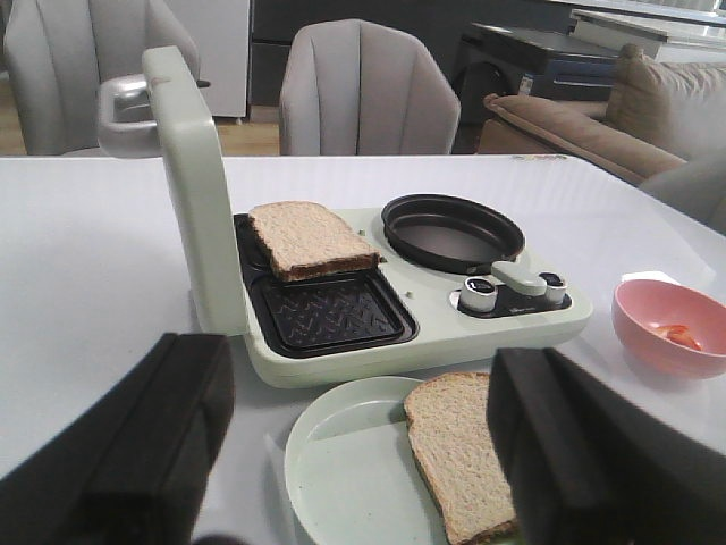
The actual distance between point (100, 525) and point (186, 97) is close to 331 mm.
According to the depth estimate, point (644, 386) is 556 mm from the camera.
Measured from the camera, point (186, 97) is 362 mm away.
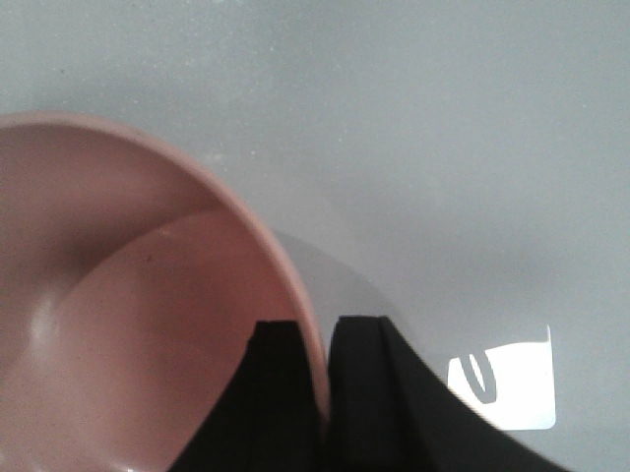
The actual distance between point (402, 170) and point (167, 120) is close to 81 mm.
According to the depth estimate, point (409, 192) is 156 mm from the camera.
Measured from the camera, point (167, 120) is 167 mm away.
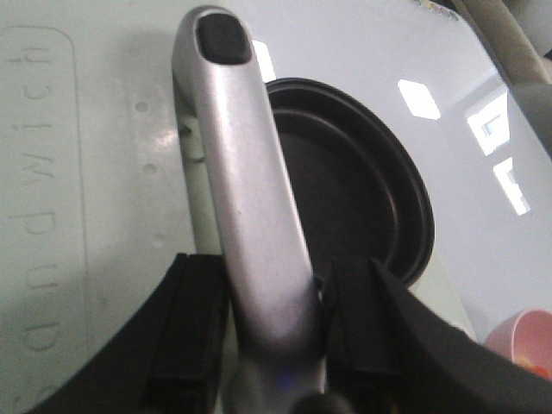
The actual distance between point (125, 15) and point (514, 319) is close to 351 mm.
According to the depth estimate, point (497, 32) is 1159 mm from the camera.
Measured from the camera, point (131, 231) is 140 mm away.
